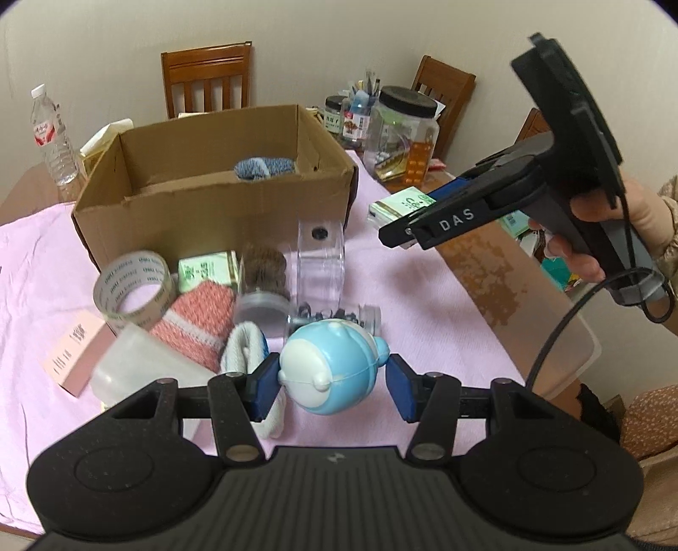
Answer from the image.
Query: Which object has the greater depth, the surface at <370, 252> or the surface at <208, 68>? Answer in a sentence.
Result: The surface at <208, 68> is the more distant one.
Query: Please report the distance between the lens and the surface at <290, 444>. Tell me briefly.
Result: About 22.4 centimetres from the camera.
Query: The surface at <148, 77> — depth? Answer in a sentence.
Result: It's 93.5 centimetres away.
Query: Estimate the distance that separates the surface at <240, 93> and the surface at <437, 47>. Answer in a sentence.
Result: It's about 94.7 centimetres.
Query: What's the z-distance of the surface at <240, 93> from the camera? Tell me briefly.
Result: Maybe 114.2 centimetres.
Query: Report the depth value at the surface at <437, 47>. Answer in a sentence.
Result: That's 113.1 centimetres.
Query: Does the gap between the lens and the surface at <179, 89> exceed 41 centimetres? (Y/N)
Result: Y
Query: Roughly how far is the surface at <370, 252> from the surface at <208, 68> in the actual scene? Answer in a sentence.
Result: It comes to 119.5 centimetres.
